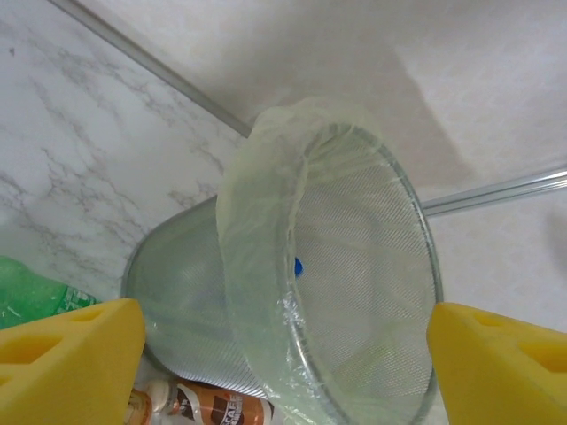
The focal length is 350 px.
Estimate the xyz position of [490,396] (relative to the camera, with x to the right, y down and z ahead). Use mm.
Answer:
(41, 37, 68)

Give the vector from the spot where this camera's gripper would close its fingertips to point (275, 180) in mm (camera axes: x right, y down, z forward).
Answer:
(-5, -50, 132)

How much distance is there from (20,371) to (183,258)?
260 millimetres

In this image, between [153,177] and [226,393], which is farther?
[153,177]

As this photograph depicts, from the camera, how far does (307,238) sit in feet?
1.57

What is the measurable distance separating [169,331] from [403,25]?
1.487 ft

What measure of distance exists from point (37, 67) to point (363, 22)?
395mm

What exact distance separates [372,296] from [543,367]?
1.182 ft

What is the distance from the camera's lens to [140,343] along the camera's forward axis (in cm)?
9.5

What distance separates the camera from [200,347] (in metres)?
0.30

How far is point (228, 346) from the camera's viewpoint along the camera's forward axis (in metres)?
0.27

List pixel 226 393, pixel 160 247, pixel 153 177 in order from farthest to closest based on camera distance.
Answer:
pixel 153 177, pixel 226 393, pixel 160 247

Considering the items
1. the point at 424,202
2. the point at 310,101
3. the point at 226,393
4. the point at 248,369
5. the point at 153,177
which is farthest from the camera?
the point at 424,202

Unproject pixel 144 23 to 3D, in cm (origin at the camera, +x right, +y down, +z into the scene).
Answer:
(-19.1, -26.1, 47.8)

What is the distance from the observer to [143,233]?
0.44 m

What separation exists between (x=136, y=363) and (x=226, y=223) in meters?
0.17

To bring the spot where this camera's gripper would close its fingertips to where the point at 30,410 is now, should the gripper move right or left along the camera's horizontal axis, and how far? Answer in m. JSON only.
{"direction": "left", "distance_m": 0.042}

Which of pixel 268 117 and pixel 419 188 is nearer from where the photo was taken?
pixel 268 117

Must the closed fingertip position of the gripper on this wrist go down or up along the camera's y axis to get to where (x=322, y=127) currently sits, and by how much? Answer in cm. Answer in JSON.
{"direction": "up", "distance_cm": 9.5}

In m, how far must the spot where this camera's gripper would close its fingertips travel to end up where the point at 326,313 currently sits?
0.36

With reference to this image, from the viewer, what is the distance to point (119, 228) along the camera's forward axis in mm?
420

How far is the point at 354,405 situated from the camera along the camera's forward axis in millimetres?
234

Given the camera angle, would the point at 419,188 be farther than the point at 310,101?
Yes

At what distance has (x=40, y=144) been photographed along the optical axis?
1.234 ft

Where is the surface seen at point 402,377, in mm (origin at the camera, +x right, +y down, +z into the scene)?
(118, 163, 336)

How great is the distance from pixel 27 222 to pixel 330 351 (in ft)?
1.18

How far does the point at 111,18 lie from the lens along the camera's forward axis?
0.47 m
